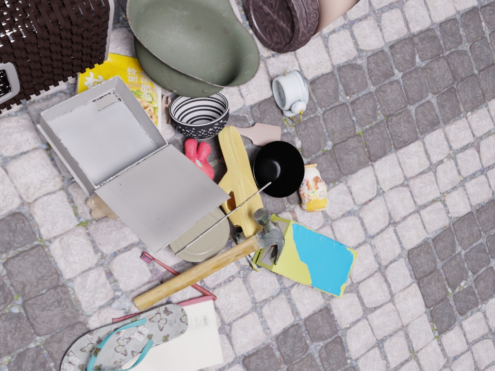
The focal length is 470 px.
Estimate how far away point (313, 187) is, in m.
1.044
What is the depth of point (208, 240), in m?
0.919
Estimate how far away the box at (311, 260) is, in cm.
104.9
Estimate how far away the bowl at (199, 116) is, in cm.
97.0
